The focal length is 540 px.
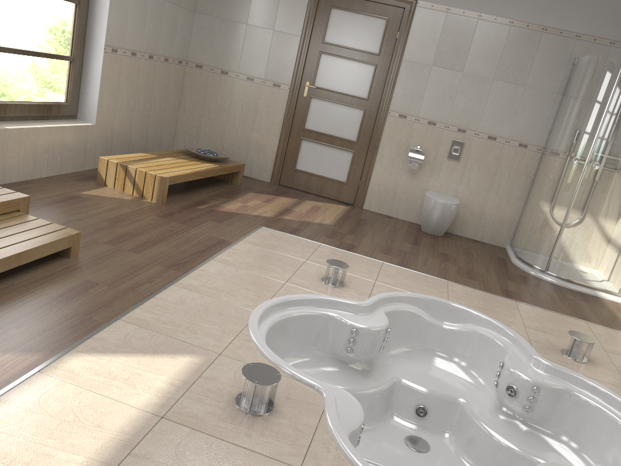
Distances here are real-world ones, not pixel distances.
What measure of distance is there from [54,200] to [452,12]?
394 centimetres

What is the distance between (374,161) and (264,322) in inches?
127

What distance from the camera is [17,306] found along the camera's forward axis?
2.31 m

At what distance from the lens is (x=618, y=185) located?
437 centimetres

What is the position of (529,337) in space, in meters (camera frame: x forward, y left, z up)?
(3.32, -1.35, -0.64)

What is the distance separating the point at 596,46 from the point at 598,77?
0.77 m

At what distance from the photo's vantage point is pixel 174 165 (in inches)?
184

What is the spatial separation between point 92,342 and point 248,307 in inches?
33.5

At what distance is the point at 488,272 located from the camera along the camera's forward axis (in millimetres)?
4521

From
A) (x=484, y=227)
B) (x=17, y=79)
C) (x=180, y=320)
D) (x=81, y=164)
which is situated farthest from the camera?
(x=484, y=227)

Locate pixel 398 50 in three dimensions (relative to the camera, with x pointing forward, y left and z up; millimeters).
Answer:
(5347, -877, 1818)

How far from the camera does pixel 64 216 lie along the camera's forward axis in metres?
3.47

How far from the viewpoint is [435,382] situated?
3323mm

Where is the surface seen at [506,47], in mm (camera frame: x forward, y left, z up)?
(5127, -1864, 1766)

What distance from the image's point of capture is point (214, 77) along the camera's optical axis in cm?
587

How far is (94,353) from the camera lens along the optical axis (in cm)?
210

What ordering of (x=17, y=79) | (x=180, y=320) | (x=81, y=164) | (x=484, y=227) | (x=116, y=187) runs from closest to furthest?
(x=180, y=320) < (x=17, y=79) < (x=116, y=187) < (x=81, y=164) < (x=484, y=227)

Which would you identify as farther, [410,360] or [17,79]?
[17,79]

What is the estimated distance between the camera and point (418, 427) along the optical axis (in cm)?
323

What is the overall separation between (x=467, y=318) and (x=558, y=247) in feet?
5.40

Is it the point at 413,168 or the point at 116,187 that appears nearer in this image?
the point at 116,187

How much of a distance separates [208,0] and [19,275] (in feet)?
13.5
